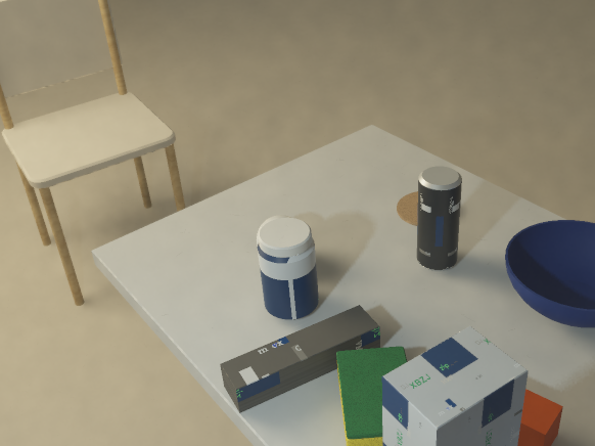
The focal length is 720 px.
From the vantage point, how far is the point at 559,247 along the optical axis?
3.066 feet

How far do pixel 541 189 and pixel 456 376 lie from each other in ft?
7.052

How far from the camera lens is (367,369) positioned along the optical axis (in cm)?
77.7

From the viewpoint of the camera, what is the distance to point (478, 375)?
0.568 metres

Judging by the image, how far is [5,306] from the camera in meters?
2.259

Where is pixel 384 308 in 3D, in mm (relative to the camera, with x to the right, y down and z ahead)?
(109, 106, 906)

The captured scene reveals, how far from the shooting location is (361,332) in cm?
82.1

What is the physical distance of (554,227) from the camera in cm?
92.9

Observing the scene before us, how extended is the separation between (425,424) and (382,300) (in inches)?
14.95

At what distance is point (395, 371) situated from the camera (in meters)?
0.577

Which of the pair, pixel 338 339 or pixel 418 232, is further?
pixel 418 232

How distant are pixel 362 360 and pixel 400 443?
0.198 meters

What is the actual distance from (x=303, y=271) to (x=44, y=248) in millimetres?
1867

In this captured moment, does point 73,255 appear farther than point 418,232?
Yes

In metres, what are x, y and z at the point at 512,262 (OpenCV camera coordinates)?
(0.266, 0.049, 0.902)

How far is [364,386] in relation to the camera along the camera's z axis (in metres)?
0.759

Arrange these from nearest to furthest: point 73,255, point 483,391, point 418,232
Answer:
point 483,391, point 418,232, point 73,255

